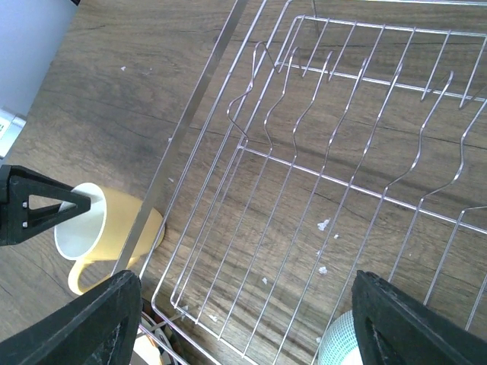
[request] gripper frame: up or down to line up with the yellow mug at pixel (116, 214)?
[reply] Down.
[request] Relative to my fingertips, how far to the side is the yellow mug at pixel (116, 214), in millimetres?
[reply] Left by 136 mm.
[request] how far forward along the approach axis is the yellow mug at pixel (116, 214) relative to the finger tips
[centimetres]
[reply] 19.3 cm.
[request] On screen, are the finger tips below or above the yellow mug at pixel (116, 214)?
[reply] Below.
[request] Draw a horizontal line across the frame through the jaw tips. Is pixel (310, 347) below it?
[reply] Yes.
